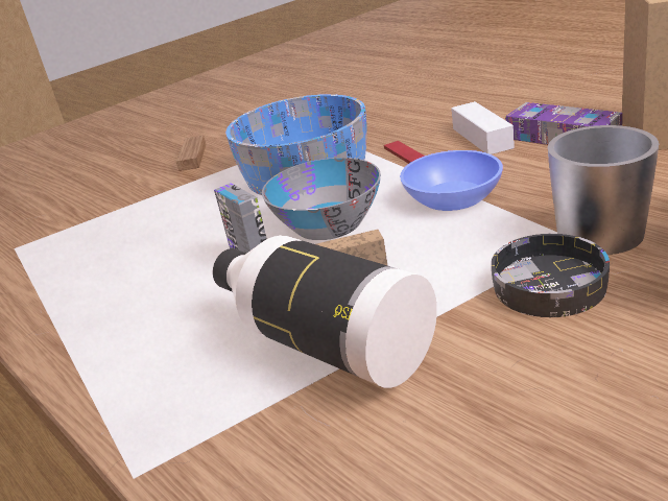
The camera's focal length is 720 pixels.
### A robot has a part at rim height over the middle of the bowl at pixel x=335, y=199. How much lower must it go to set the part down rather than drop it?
around 35 millimetres

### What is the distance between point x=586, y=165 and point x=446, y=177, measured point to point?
around 193 millimetres

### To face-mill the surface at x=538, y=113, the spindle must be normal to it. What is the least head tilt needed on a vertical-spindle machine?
around 0 deg

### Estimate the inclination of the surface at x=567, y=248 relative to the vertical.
around 4 deg

